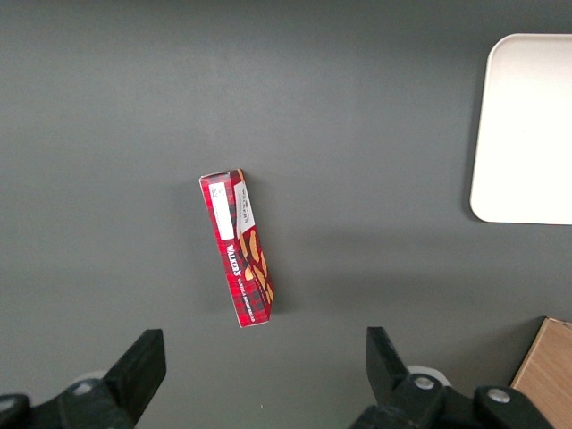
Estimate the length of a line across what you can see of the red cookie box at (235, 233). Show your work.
Physical span ≈ 21.3 cm
Edges: (220, 172), (258, 324)
Span in pixels = √((258 - 220)² + (324 - 172)²) = 157 px
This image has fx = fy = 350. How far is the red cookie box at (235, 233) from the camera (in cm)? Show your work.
Distance = focal length · physical span / span in pixels = 350 · 21.3 / 157 = 47.5 cm
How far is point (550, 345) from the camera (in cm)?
52.9
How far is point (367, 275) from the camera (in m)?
0.56
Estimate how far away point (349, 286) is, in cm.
56.0
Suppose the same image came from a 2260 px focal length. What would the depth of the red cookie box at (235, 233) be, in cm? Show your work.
Distance = focal length · physical span / span in pixels = 2260 · 21.3 / 157 = 306.6 cm
